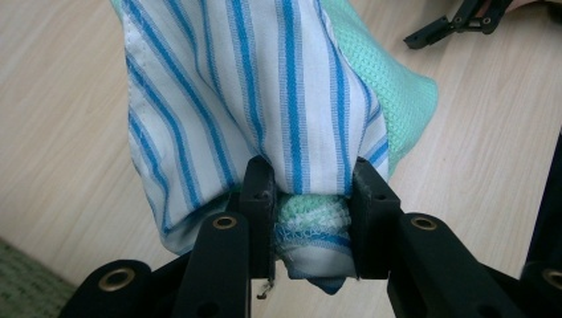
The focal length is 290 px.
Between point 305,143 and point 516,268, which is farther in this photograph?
point 516,268

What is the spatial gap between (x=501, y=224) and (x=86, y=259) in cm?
36.8

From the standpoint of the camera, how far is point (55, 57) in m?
0.288

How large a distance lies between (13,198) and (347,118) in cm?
31.2

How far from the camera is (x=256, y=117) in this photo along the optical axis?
8.8 centimetres

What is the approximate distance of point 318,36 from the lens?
0.266 feet

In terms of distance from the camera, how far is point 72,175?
0.260 metres

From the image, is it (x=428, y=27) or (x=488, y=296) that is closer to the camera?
(x=488, y=296)

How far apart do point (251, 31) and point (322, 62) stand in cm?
2.2

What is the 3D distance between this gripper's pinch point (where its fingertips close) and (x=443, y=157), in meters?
0.217

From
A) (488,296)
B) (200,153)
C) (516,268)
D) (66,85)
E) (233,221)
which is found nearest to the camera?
(488,296)

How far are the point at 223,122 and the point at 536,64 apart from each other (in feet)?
1.186

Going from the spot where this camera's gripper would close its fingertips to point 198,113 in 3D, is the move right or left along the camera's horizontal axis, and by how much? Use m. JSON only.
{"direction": "left", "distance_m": 0.039}

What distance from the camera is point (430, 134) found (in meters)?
0.279

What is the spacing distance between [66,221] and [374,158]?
27.2 centimetres

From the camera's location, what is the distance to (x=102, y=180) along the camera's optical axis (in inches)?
10.21

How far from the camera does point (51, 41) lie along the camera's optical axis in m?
0.293

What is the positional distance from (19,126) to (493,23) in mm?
438

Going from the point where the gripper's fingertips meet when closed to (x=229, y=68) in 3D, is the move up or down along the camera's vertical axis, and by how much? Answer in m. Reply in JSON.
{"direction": "up", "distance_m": 0.034}

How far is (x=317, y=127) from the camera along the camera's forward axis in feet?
0.273

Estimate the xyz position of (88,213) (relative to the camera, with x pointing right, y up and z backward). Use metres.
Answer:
(-0.170, -0.048, -0.252)

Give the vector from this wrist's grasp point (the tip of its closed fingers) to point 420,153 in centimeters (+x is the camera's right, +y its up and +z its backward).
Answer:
(12.4, 1.3, -16.0)

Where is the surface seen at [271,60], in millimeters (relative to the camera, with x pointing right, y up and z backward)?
(-3, 28, -81)

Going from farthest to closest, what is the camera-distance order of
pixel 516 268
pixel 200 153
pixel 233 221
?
pixel 516 268
pixel 200 153
pixel 233 221

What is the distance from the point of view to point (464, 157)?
0.274 metres

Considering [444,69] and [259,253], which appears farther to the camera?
[444,69]

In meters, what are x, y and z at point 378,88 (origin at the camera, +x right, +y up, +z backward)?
(0.033, 0.024, -0.098)
